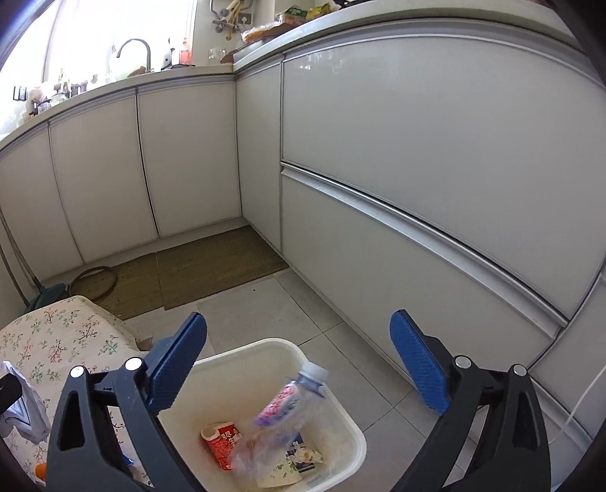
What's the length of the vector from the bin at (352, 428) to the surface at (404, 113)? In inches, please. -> 17.2 inches
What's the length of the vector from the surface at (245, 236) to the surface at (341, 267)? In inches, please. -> 26.1 inches
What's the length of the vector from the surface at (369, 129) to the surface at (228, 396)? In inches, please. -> 20.4 inches
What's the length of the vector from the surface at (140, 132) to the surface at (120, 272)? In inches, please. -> 24.0 inches
